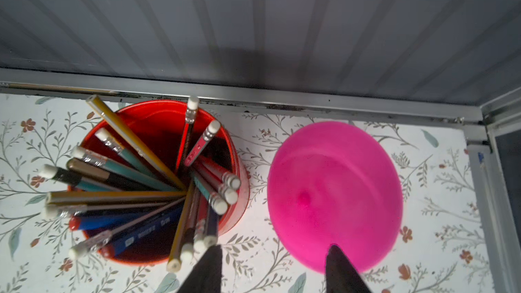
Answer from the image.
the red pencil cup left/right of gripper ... Left.
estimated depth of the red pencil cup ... 18.9 cm.
